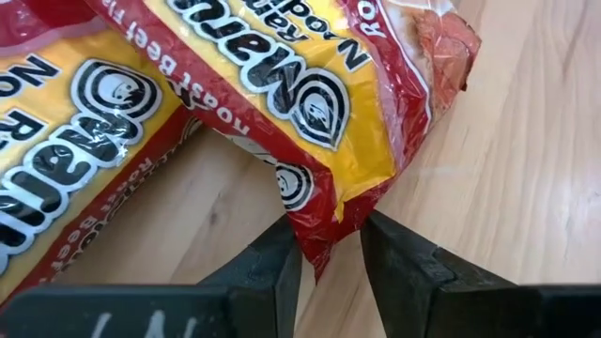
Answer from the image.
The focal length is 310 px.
Input: Distance of the red-and-yellow roast beef packet located at 310,94 from the gripper fingertips (metres)? A rough figure will do.
Output: 0.05
